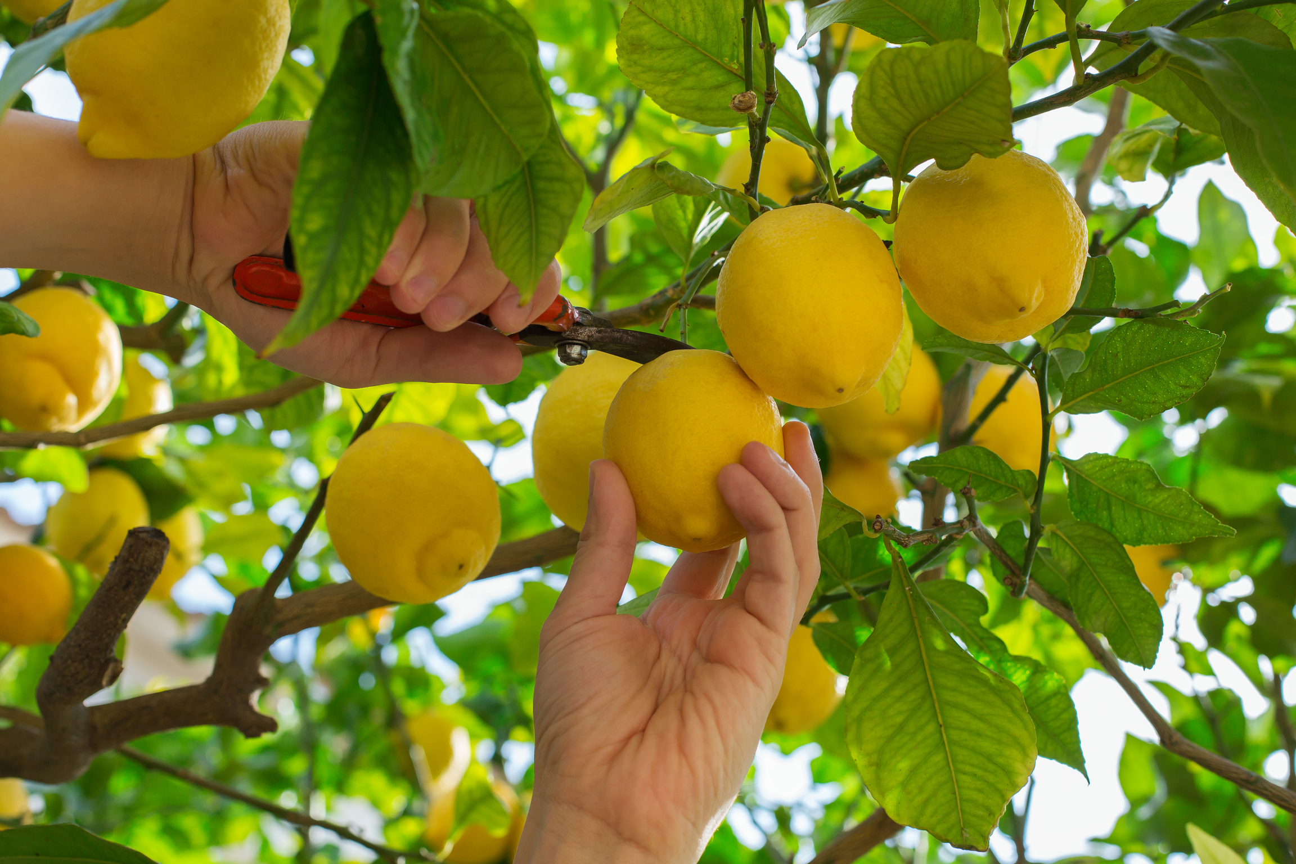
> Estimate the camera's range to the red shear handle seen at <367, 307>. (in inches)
19.2
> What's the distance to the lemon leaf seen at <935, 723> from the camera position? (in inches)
18.1
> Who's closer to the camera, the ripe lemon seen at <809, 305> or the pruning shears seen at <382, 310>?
ripe lemon
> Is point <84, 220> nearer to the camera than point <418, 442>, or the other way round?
point <84, 220>
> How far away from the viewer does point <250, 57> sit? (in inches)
15.1
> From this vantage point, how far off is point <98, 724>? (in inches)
25.6
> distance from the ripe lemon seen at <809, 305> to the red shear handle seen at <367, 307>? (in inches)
7.5
